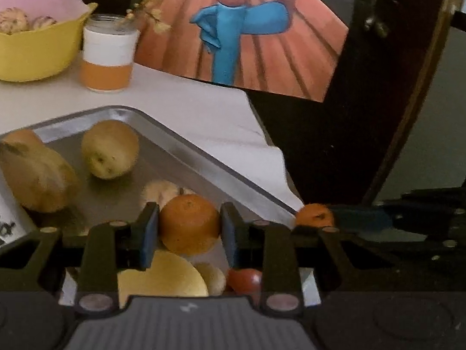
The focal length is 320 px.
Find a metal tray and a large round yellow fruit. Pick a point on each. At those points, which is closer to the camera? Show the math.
Metal tray: pixel (168, 157), depth ≈ 34.6 cm
Large round yellow fruit: pixel (111, 143), depth ≈ 27.5 cm
Depths: 27.5 < 34.6
Closer: large round yellow fruit
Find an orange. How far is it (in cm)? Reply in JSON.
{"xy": [190, 221], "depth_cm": 13.9}
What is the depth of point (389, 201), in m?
0.184
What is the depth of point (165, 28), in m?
0.388
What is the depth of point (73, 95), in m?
0.438
